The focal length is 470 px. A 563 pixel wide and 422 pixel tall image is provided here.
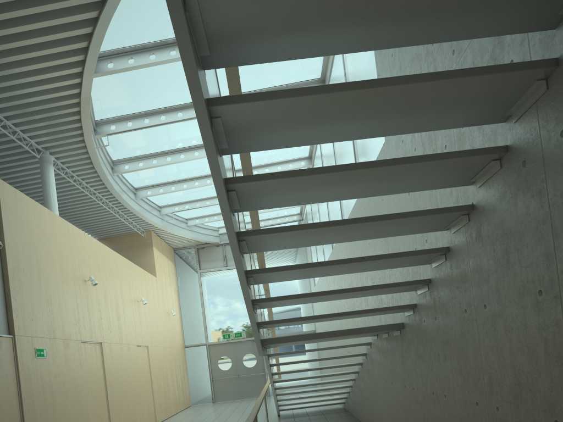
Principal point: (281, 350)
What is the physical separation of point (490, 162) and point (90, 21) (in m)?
5.04

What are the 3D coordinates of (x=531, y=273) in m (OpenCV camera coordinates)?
(1.28, -0.39, 2.40)

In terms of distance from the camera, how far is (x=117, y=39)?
6.26 meters

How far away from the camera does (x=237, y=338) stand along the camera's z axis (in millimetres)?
16747

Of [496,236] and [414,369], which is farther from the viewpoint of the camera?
[414,369]

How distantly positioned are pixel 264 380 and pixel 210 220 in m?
5.81

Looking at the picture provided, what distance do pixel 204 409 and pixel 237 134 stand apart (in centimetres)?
1306

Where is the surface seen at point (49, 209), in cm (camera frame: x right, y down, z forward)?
(-388, -237, 781)

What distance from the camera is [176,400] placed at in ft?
47.5

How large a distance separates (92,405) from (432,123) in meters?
7.44

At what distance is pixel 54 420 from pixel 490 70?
22.1ft

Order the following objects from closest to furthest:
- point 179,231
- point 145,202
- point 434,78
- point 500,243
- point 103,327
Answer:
point 434,78, point 500,243, point 103,327, point 145,202, point 179,231

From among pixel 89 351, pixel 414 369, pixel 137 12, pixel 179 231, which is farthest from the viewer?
pixel 179 231

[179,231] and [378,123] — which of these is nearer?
[378,123]

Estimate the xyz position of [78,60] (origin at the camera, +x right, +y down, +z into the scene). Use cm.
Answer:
(-257, -368, 593)

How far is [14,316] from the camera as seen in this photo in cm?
606

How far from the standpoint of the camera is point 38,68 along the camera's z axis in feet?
19.4

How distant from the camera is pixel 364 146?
5.93m

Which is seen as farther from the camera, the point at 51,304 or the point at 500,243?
the point at 51,304

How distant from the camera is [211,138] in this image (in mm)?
2091

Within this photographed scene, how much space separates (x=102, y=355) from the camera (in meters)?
8.94

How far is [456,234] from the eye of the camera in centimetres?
328

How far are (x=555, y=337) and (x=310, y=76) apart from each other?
24.7 ft
